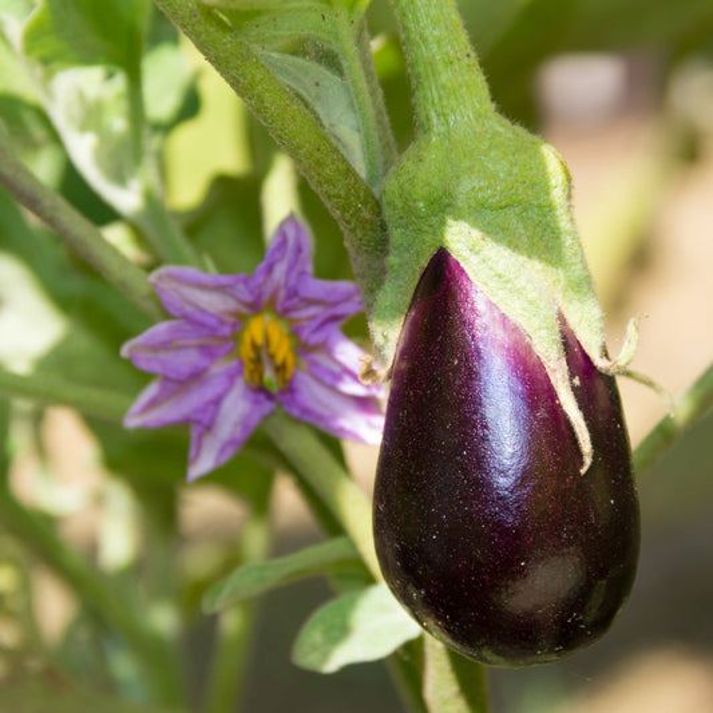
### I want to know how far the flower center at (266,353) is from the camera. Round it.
~41 cm

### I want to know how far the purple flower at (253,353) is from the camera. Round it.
~41 cm

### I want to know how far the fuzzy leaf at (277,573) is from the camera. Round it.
~38 cm

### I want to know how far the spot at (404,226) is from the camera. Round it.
~35 cm

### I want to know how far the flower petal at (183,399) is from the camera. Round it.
~41 cm

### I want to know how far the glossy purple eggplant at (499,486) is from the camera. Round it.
~33 cm

